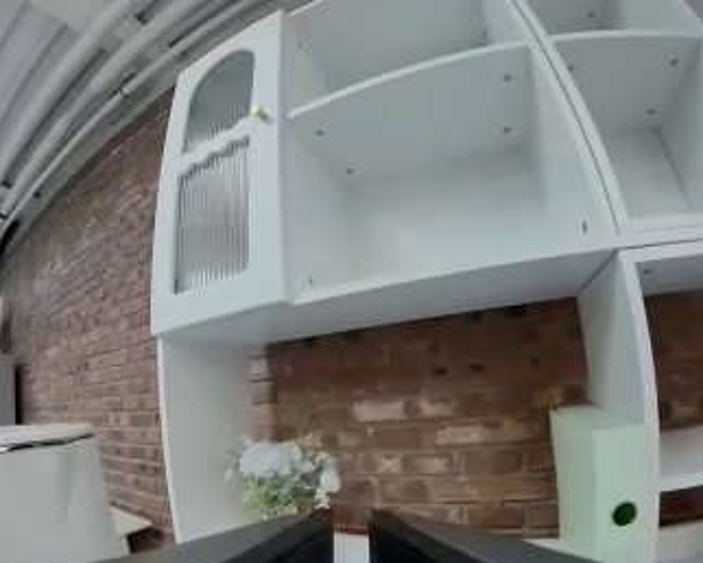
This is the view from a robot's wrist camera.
For this image, determine the depth of the point at column 77, row 208. 162.2 centimetres
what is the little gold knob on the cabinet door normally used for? it's for pulling the door open and pushing it shut.
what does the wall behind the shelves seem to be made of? reddish-brown bricks
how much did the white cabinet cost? can't tell from the photo
Please tell me the depth of the point at column 201, row 511 as seen from the camera. 49.6 centimetres
Which has more distance from the camera: the pale box seen at column 605, row 489 or the point at column 389, row 230? The point at column 389, row 230
